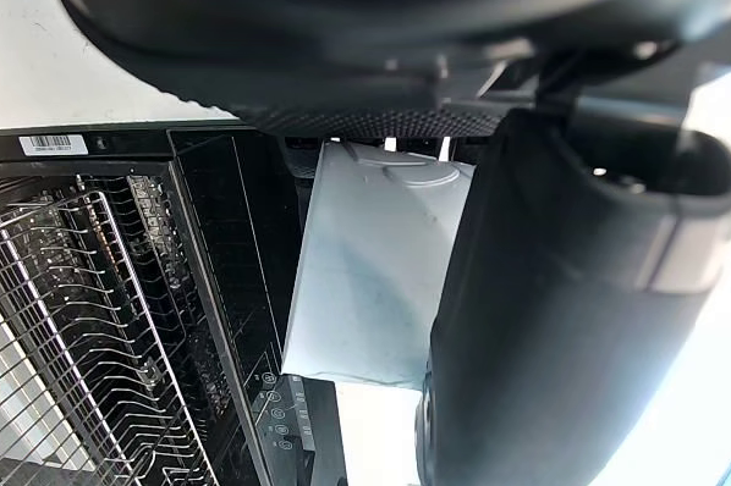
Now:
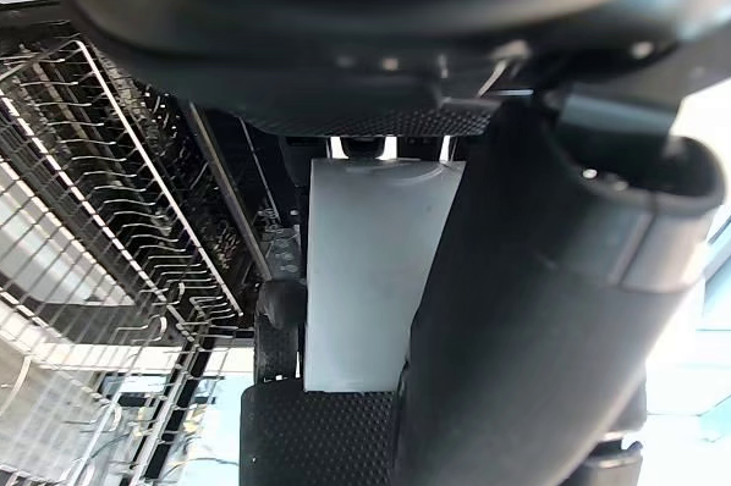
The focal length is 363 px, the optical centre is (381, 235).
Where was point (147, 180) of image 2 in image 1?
[140, 330]
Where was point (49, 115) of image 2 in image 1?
[51, 259]
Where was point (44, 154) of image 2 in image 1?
[37, 299]
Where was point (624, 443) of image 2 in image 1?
out of view
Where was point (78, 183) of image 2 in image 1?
[66, 329]
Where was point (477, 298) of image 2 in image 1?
on the gripper
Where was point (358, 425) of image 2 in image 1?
out of view
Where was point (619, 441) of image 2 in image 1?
out of view
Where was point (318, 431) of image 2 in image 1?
out of view
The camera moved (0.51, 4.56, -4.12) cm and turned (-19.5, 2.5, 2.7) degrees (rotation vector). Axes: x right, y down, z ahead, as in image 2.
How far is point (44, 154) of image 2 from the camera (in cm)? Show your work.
In image 1: (37, 299)
Lens distortion: small
Without the rotation = (37, 299) rotated by (19.5, -2.5, -2.7) degrees = (10, 192)
Shift in y = 192 − 154 = 38 px
Pixels from centre = 192 − 235 = -43 px
Depth = (focal length × move down − pixels from centre × move ahead) / shift = (363 × 4.56 − (-43) × (-4.12)) / 38 = (1655.28 − 177.16) / 38 = 1478.12 / 38 = 38.9 cm
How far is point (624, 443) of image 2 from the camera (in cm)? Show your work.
In image 1: out of view, so can't triangulate
Depth ≈ 7.2 cm
